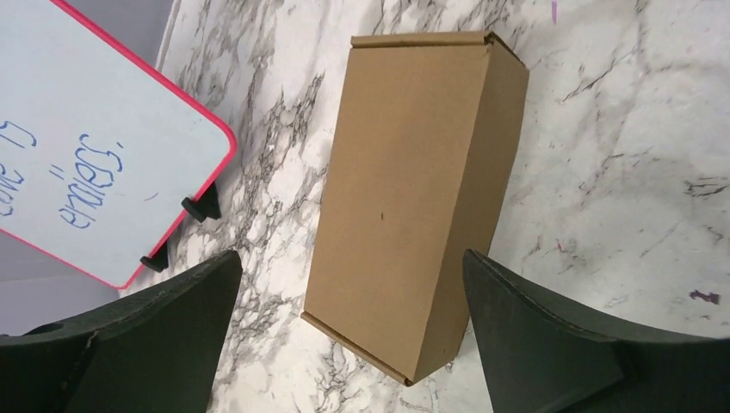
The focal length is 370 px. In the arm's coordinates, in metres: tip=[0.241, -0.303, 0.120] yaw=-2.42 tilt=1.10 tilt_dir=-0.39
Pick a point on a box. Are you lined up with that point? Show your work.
Box: pixel (429, 120)
Spot straight below the gripper: (423, 252)
Error right in the picture ~ 0.006 m
Error up in the picture ~ 0.067 m
Picture right, in the arm's axes = (cos(yaw), sin(yaw)) = (cos(-2.42), sin(-2.42)) = (-0.751, -0.661)
Picture up, in the arm's axes = (-sin(yaw), cos(yaw)) = (0.661, -0.751)
Move = error right * picture right + error up * picture up = 0.006 * (-0.751, -0.661) + 0.067 * (0.661, -0.751) = (0.040, -0.054) m
Target = tip + move = (0.241, -0.303) + (0.040, -0.054) = (0.281, -0.357) m
Distance to move = sqrt(0.040**2 + (-0.054)**2) = 0.067 m
Lined up (within 0.02 m)? 0.067 >= 0.02, so no
